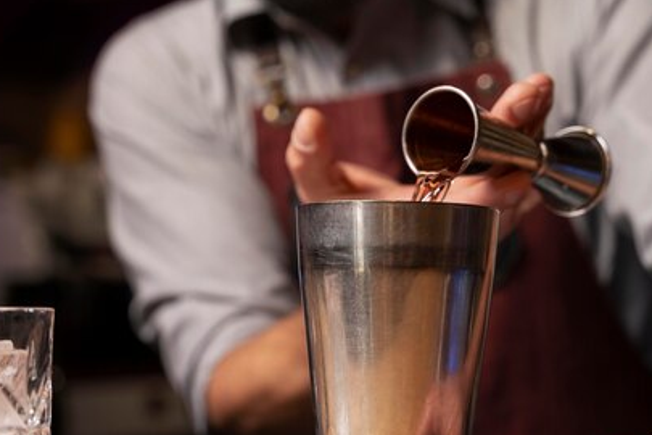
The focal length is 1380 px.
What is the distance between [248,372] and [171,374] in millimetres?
235

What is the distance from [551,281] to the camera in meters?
1.74

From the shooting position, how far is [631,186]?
1546 millimetres

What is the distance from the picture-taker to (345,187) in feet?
3.84

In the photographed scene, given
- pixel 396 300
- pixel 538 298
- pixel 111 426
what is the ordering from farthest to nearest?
pixel 111 426 > pixel 538 298 > pixel 396 300

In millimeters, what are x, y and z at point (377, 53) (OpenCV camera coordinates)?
(70, -221, 1863)

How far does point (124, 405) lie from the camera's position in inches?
128

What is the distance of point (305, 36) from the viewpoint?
6.19ft

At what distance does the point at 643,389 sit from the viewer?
1738mm

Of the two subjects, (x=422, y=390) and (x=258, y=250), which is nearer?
(x=422, y=390)

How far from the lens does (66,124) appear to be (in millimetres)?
4015

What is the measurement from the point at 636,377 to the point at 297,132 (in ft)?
2.65

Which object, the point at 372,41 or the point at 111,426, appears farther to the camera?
the point at 111,426

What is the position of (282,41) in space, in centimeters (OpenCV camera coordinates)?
(-6, -24, 188)

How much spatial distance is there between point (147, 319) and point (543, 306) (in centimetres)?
53

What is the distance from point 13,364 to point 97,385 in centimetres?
247

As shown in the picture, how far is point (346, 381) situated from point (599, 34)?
1123 mm

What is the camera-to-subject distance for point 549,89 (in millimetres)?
1023

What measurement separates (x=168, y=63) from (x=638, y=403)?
2.55ft

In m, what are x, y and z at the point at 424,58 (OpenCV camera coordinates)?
(0.13, -0.21, 1.86)

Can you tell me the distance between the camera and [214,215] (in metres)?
1.78

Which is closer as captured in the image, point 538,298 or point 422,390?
point 422,390

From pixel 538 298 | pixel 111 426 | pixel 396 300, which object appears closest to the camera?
pixel 396 300
